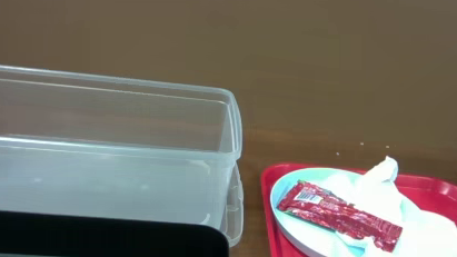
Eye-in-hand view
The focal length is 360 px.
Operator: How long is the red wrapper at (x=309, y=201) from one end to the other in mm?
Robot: 133 mm
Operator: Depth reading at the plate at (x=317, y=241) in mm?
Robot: 383 mm
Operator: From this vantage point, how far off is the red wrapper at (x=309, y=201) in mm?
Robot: 414 mm
